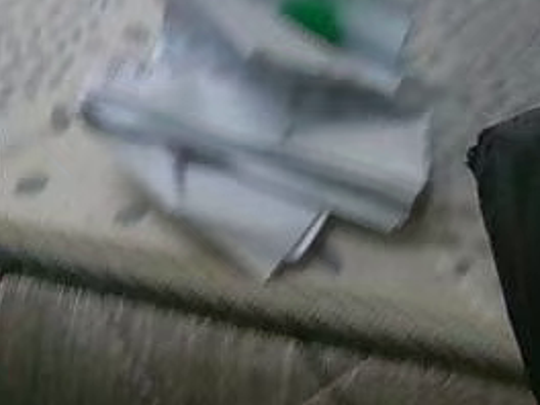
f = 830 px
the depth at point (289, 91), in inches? The depth is 7.8 inches.
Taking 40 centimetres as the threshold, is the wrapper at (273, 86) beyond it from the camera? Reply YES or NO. NO
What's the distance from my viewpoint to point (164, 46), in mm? Point (164, 46) sits about 214 millimetres away.
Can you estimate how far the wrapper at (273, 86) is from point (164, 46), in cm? Close to 3.5 centimetres.
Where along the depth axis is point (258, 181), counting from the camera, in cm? Close to 19.1 centimetres.
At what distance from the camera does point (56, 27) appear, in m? 0.237 metres.
